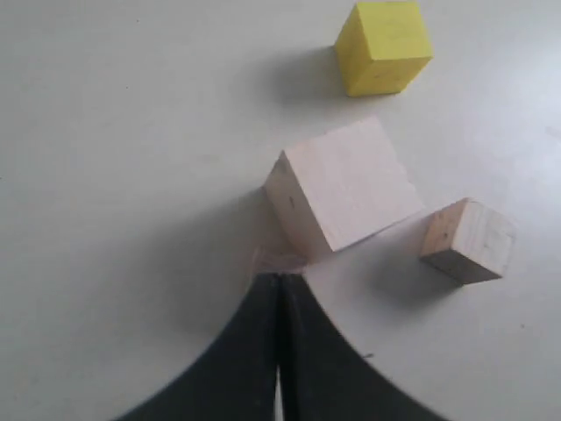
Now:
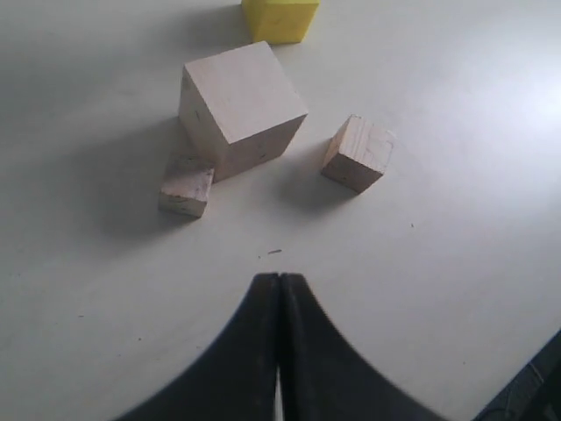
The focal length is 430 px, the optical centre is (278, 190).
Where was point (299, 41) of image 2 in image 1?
[399, 91]
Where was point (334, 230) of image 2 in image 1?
[434, 330]
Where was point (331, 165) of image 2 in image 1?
[437, 256]
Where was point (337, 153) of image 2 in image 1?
[448, 248]
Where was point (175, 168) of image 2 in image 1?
[265, 266]
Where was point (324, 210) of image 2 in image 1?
[423, 304]
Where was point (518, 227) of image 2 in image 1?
out of view
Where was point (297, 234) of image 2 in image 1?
[392, 335]
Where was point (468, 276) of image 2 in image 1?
out of view
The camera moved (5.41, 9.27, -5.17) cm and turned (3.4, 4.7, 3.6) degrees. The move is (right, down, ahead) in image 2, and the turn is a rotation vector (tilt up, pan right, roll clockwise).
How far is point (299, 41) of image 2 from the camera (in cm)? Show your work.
In image 1: (399, 91)
Lens distortion: small
With the camera's turn undone = (399, 91) rotated by (-3.4, -4.7, -3.6) degrees = (355, 113)
Disparity in y = 113 - 41 = 72 px
Pixels from centre = 113 - 190 = -77 px
Depth = (focal length × move down - pixels from centre × move ahead) / disparity = (430 × 9.27 - (-77) × (-5.17)) / 72 = (3986.1 - 398.09) / 72 = 3588.01 / 72 = 49.8 cm
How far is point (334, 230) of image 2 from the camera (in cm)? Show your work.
In image 1: (434, 330)
Lens distortion: small
With the camera's turn undone = (434, 330) rotated by (-3.4, -4.7, -3.6) degrees = (407, 346)
Disparity in y = 346 - 230 = 116 px
Pixels from centre = 346 - 190 = 156 px
Depth = (focal length × move down - pixels from centre × move ahead) / disparity = (430 × 9.27 - 156 × (-5.17)) / 116 = (3986.1 - (-806.52)) / 116 = 4792.62 / 116 = 41.3 cm
